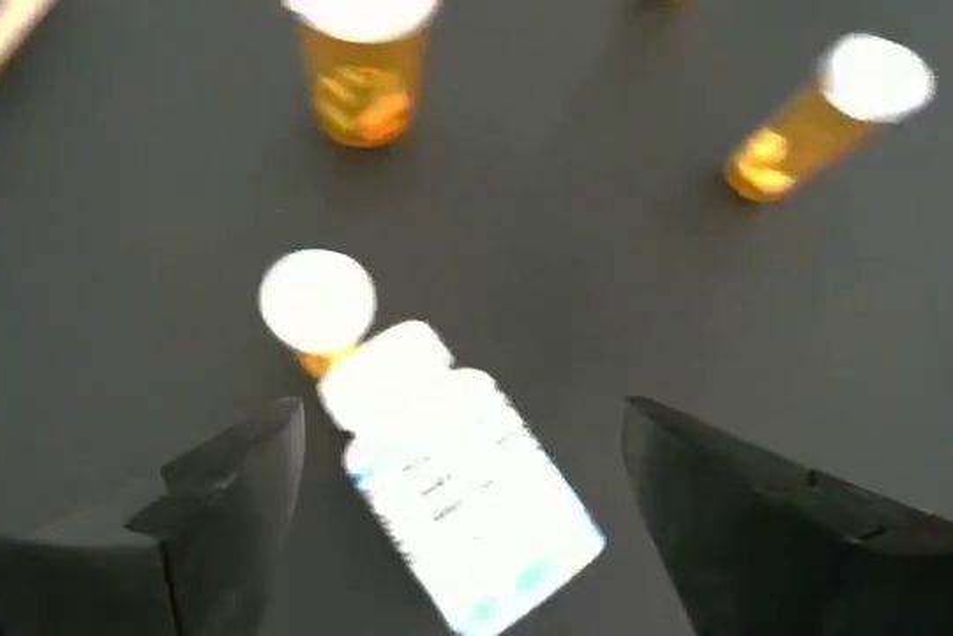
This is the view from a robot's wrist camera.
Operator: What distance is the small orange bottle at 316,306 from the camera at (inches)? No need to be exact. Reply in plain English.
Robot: The camera sees the small orange bottle at 316,306 at a depth of 6 in.
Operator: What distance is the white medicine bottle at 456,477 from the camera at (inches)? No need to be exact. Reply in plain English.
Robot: The camera sees the white medicine bottle at 456,477 at a depth of 6 in.
